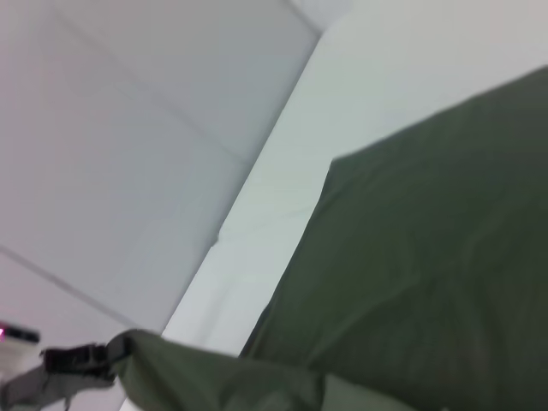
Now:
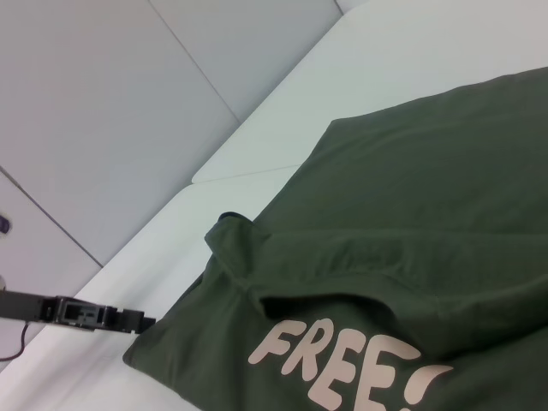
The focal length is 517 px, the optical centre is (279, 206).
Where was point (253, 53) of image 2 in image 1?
[245, 100]
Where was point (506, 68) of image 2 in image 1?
[477, 87]
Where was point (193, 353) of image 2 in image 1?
out of view
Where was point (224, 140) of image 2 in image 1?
[239, 188]
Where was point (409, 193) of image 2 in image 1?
[416, 230]
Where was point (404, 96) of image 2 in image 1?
[392, 124]
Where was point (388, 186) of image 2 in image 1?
[396, 224]
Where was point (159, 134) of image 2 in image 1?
[180, 200]
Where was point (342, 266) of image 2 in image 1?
[372, 313]
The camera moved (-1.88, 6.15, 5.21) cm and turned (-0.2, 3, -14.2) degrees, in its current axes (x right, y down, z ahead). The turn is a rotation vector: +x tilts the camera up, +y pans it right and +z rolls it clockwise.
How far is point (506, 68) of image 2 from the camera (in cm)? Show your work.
Match in image 1: (477, 87)
Lens distortion: small
With the camera's turn undone = (477, 87) rotated by (0.2, -3, 14.2) degrees = (470, 135)
Disparity in y = 135 − 68 = 67 px
Pixels from centre = 135 − 206 = -71 px
Depth = (focal length × move down − pixels from centre × move ahead) ÷ disparity = (517 × 6.15 − (-71) × 5.21) ÷ 67 = (3179.55 − (-369.91)) ÷ 67 = 3549.46 ÷ 67 = 53.0 cm
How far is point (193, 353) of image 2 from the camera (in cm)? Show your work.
Match in image 1: out of view, so can't triangulate
Estimated depth ≈ 46.7 cm
